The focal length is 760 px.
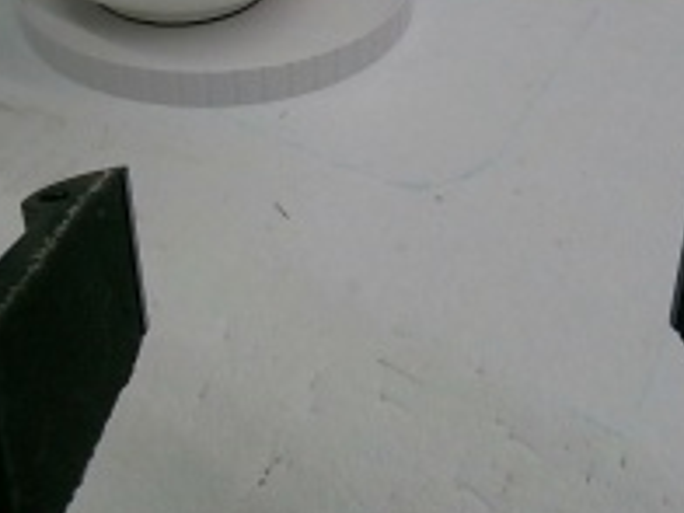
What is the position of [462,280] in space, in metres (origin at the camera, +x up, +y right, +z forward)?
(-0.007, 0.036, 0.225)

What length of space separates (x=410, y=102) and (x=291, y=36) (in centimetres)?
5.2

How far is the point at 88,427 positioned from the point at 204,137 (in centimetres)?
18.4

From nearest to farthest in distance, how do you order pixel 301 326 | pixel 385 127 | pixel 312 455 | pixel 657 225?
pixel 312 455
pixel 301 326
pixel 657 225
pixel 385 127

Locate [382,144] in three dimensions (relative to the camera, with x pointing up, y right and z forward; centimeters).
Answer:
(3.9, 1.4, 26.6)

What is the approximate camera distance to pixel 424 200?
0.247 metres

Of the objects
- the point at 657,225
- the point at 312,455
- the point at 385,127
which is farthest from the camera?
the point at 385,127

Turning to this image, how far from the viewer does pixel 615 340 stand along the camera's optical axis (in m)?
0.212

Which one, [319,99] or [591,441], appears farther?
[319,99]

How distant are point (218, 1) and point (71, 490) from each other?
22.0 centimetres

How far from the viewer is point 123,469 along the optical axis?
0.596 feet

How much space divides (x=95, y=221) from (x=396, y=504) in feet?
0.361

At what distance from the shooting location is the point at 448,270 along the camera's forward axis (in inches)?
8.95

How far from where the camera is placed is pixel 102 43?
0.282 m

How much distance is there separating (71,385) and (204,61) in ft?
0.676

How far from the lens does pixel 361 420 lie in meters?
0.193

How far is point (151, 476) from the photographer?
0.181 meters

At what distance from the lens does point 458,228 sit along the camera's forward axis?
24.0cm

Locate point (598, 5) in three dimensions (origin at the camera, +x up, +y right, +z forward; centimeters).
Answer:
(11.2, 11.4, 33.6)

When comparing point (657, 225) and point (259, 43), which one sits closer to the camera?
point (657, 225)

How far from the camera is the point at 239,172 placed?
0.834ft

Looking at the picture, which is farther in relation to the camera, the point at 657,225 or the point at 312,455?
the point at 657,225

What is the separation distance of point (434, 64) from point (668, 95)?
0.091 m
